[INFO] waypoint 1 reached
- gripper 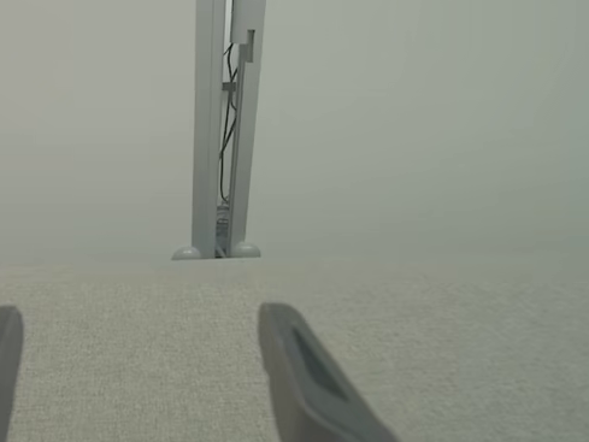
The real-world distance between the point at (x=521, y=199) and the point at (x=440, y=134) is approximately 5.7 inches.
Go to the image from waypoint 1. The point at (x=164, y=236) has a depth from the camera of 28.9 inches.
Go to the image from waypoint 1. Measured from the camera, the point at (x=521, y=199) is 32.6 inches away.
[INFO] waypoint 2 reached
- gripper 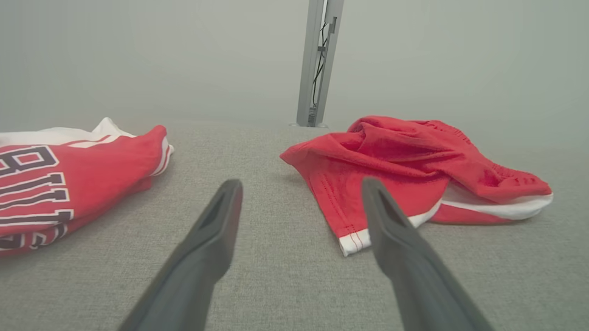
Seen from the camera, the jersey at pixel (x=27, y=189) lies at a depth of 8.8 inches.
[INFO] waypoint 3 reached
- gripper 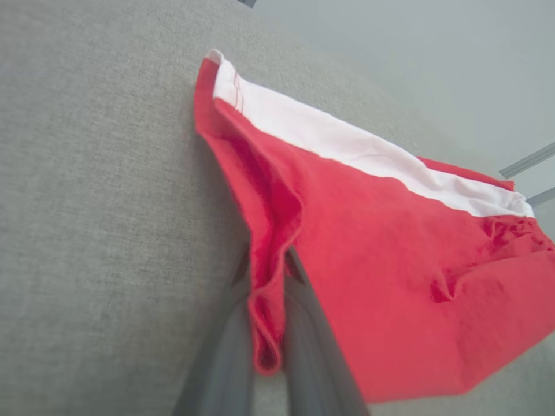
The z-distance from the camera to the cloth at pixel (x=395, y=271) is 5.9 inches.
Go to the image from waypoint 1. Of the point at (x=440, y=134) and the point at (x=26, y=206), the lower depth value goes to the point at (x=26, y=206).
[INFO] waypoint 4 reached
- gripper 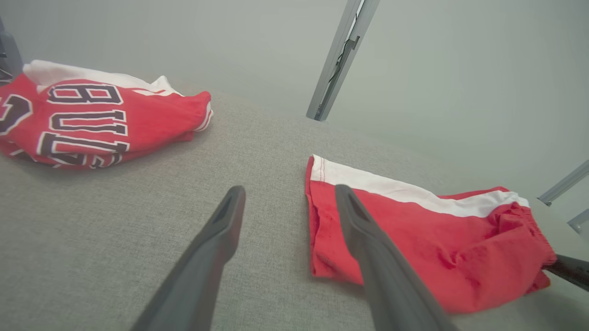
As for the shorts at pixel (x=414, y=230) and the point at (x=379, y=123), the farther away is the point at (x=379, y=123).
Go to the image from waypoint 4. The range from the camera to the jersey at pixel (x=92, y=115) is 7.7 inches.
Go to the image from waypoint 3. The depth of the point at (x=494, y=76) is 25.9 inches.
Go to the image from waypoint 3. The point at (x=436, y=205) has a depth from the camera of 8.2 inches.
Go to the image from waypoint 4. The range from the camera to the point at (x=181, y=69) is 26.4 inches.
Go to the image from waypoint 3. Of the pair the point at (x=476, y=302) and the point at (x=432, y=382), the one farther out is the point at (x=476, y=302).
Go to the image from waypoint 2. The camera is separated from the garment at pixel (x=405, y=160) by 11.5 inches.
